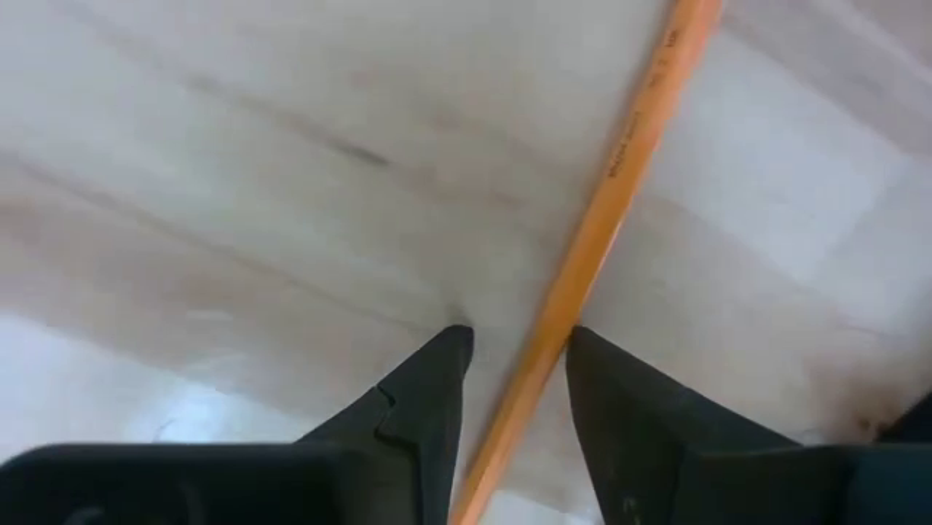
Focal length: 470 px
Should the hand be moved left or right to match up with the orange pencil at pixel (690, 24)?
right
